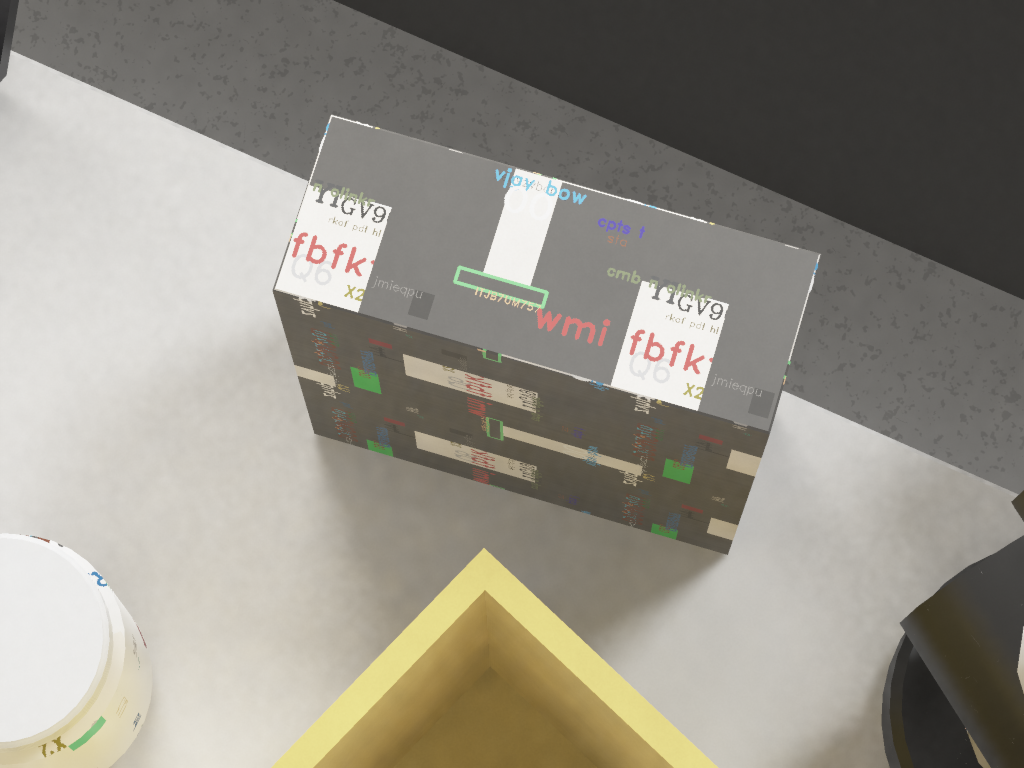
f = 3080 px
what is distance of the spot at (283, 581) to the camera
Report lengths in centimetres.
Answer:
118.4
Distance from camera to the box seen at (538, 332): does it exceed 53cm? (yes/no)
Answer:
yes
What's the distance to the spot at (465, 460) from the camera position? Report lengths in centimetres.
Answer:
116.1
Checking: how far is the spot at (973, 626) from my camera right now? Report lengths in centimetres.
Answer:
103.5
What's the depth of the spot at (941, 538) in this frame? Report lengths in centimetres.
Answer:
118.8
